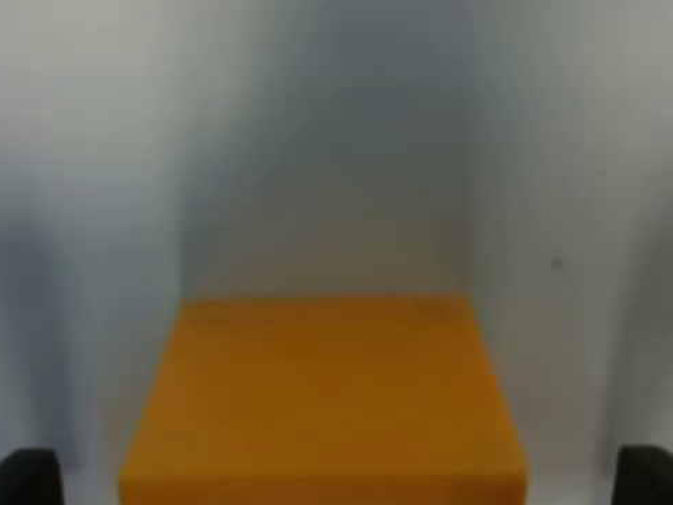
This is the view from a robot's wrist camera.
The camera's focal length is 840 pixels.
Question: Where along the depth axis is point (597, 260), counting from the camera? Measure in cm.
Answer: That's 12.5 cm.

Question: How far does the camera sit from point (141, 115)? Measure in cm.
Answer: About 11.6 cm from the camera.

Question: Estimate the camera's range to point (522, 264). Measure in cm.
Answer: I'd estimate 12.5 cm.

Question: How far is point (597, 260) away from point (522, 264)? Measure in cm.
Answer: It comes to 1.1 cm.

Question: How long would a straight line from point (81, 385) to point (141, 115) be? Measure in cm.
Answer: The distance is about 4.5 cm.

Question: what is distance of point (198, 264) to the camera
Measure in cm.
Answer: Maybe 12.4 cm.

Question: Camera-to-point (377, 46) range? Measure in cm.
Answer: 11.3 cm or so.

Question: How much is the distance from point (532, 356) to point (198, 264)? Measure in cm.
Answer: Somewhere around 5.3 cm.

